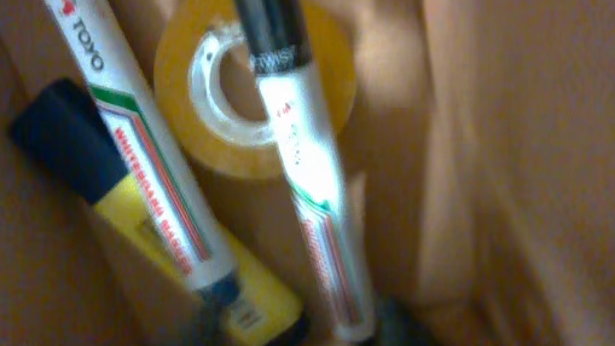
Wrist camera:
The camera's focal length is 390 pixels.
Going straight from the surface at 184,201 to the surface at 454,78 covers 0.092 meters.
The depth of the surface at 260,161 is 0.119 meters.
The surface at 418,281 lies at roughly 0.149 meters from the camera.
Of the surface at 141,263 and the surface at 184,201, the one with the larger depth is the surface at 141,263.
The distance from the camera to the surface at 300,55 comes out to 0.080 meters.
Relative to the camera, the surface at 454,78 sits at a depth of 0.125 meters.
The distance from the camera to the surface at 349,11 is 0.123 meters.
